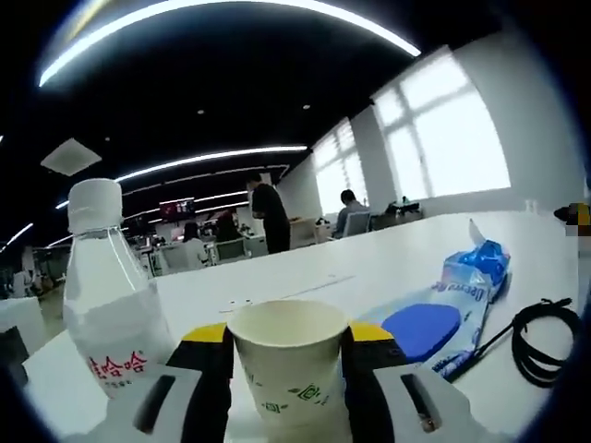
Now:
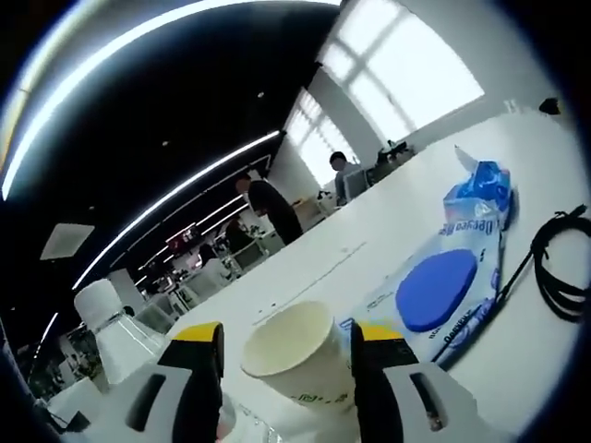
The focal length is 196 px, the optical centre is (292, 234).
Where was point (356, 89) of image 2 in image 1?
[395, 138]
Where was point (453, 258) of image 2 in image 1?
[440, 311]
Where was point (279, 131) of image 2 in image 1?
[306, 148]
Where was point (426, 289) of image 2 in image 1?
[409, 329]
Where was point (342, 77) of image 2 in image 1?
[386, 123]
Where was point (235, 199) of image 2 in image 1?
[238, 193]
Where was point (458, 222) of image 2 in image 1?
[452, 283]
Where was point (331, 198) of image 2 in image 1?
[328, 228]
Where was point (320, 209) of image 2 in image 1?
[314, 234]
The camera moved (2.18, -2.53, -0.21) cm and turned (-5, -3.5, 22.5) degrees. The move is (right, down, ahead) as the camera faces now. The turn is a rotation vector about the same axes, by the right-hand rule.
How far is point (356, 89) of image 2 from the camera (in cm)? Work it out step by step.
Match in image 1: (395, 138)
Lens distortion: too large to triangulate
Depth by eye ≈ 223.0 cm
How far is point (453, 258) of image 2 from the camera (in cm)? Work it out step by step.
Match in image 1: (440, 311)
Lens distortion: too large to triangulate
Depth by eye ≈ 15.7 cm
